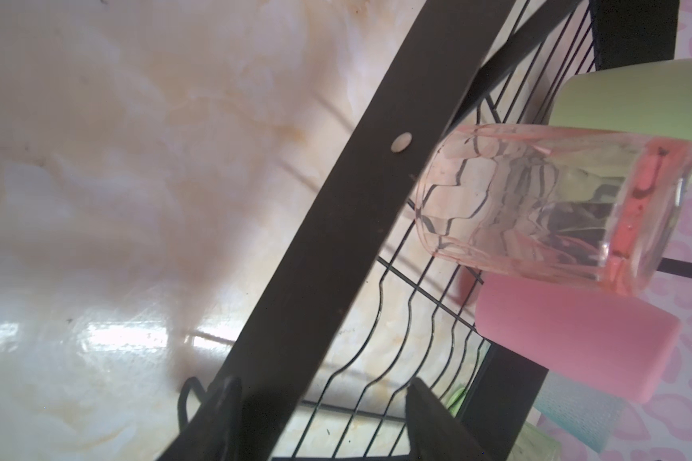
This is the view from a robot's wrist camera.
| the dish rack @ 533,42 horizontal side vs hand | right |
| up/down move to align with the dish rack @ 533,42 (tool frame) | up: 102mm |
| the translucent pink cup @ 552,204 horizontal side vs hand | right |
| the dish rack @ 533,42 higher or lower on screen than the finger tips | higher |
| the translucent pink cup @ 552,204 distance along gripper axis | 44mm |
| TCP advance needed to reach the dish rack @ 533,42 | 42mm |
